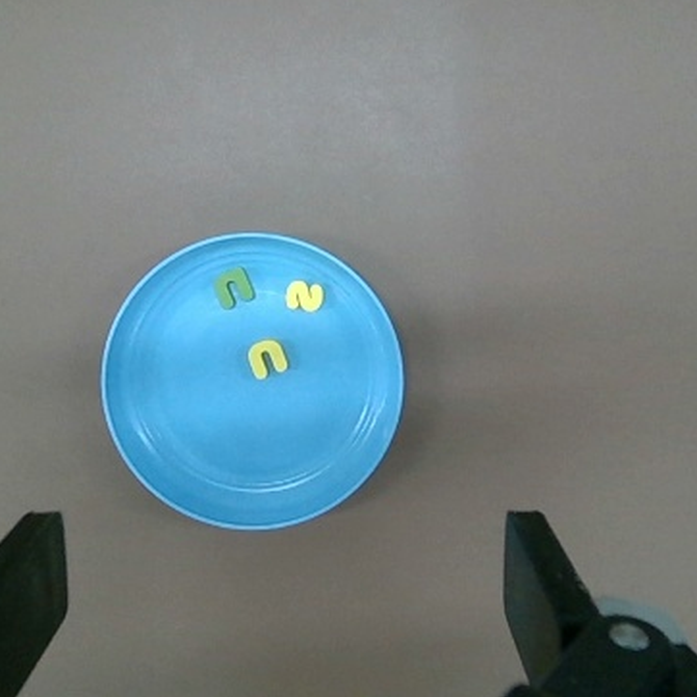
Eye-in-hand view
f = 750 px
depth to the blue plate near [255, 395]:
51.1cm
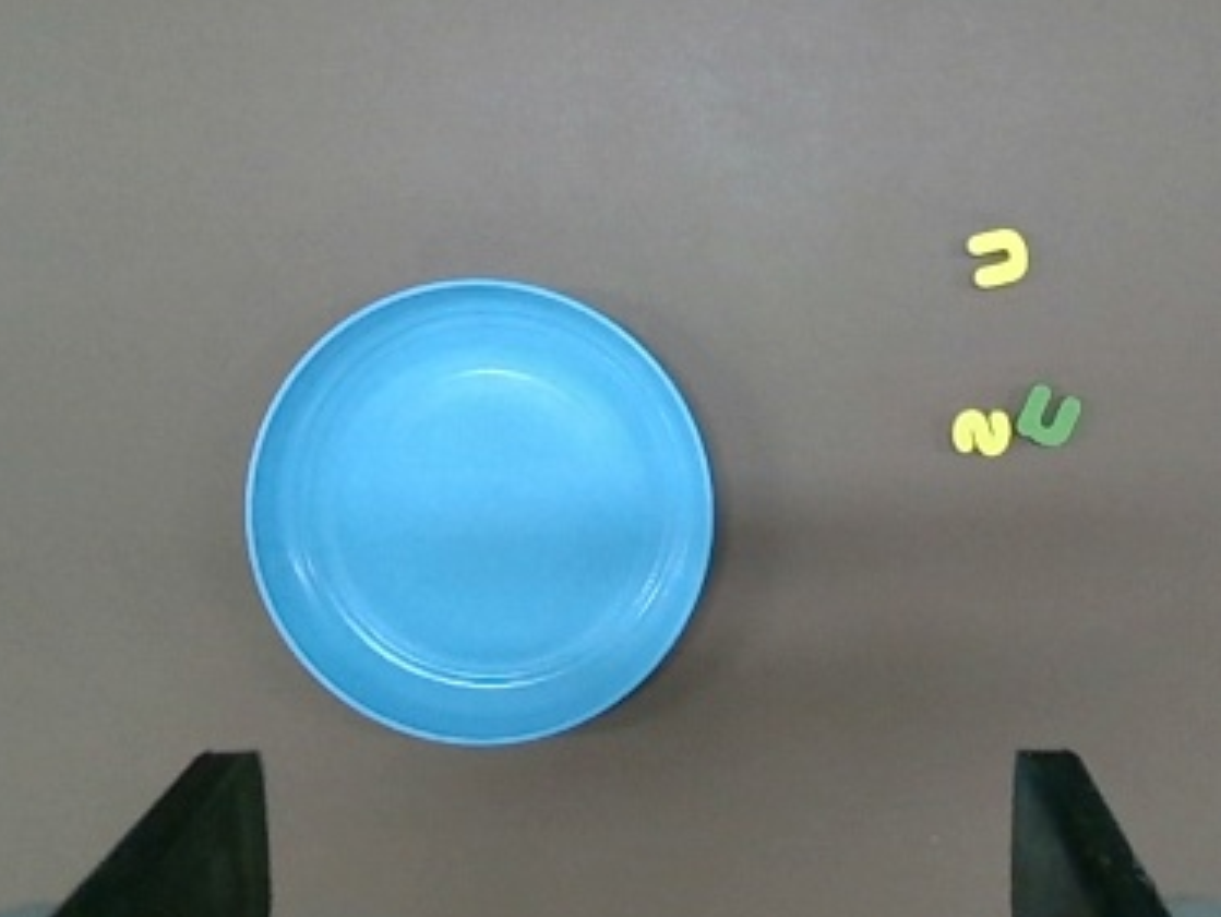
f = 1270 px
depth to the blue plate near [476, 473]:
55.6cm
